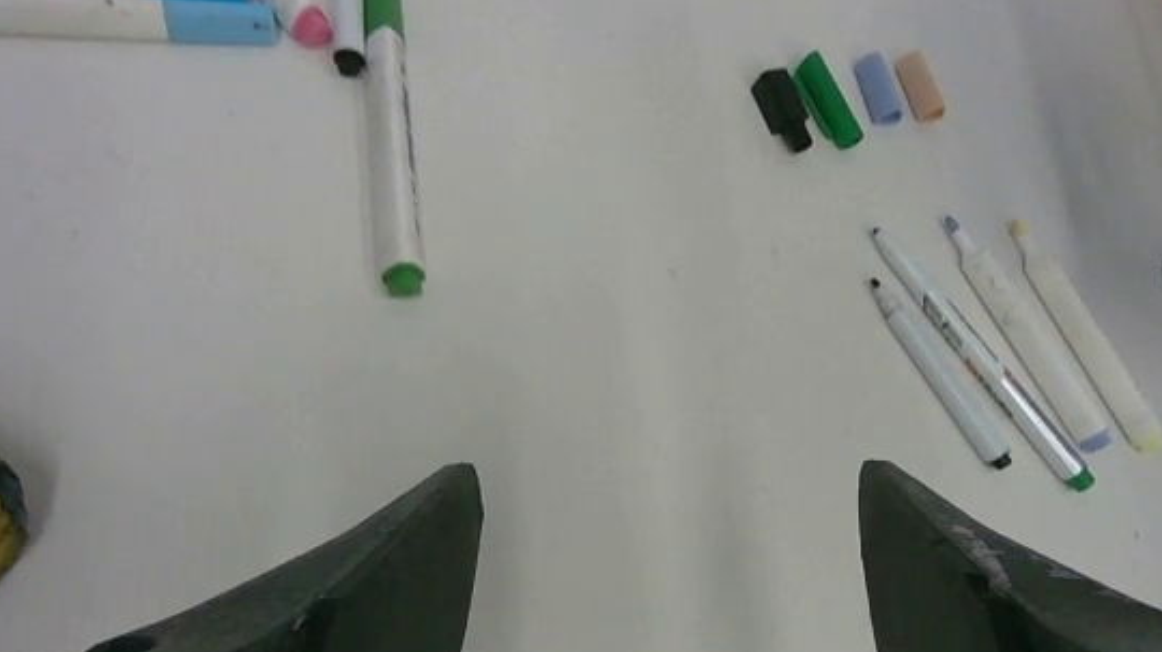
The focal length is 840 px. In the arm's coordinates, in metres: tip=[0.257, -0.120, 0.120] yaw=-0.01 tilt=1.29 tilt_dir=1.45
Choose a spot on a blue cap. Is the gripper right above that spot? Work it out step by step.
Blue cap: pixel (190, 20)
Going straight down, the gripper lands at: (539, 575)
Gap right in the picture ≈ -0.119 m
Gap up in the picture ≈ 0.158 m
Picture right, in the arm's axes = (cos(yaw), sin(yaw)) = (cos(-0.01), sin(-0.01)) = (1.000, -0.010)
Picture up, in the arm's axes = (-sin(yaw), cos(yaw)) = (0.010, 1.000)
Move = gap right × picture right + gap up × picture up = -0.119 × (1.000, -0.010) + 0.158 × (0.010, 1.000) = (-0.117, 0.159) m
Goal = tip + move = (0.257, -0.120) + (-0.117, 0.159) = (0.140, 0.039) m
Length of the move = √((-0.117)² + 0.159²) = 0.197 m
Lined up (within 0.02 m)? 0.197 ≥ 0.02, so no
